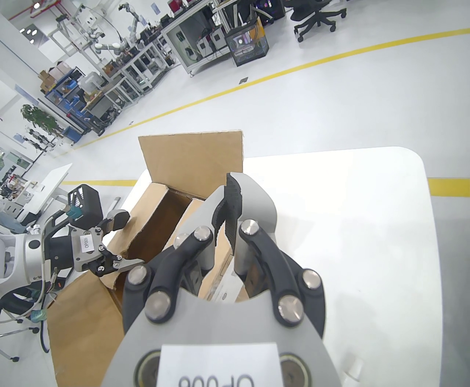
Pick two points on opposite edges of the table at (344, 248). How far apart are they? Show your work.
Real size ~ 39.3 cm
Edges: (336, 150), (353, 354)
Apparent size = sqrt((353 - 336)**2 + (354 - 150)**2) = 205 px
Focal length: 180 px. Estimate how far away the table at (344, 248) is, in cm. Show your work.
Distance from the camera = focal length * real size / apparent size = 180 * 39.3 / 205 = 34.5 cm
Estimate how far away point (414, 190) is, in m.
0.29
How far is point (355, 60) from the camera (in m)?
1.50
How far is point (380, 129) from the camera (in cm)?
105.0
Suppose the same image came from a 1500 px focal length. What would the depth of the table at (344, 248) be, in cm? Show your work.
Distance from the camera = focal length * real size / apparent size = 1500 * 39.3 / 205 = 287.6 cm
